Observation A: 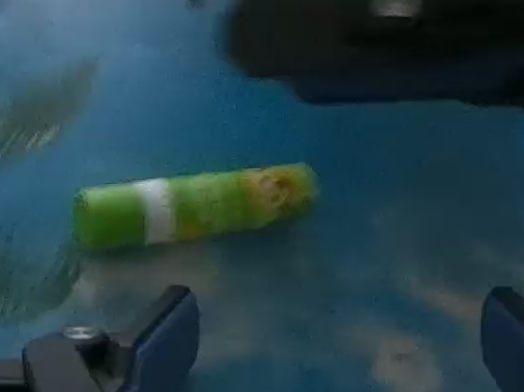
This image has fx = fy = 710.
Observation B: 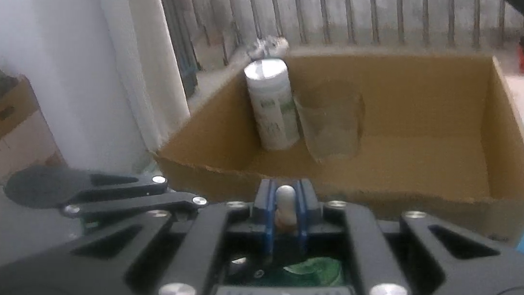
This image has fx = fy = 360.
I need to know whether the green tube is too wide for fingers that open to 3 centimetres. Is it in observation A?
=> no
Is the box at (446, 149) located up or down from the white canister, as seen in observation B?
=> down
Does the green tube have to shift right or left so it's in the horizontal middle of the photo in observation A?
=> right
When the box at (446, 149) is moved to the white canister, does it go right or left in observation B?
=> left
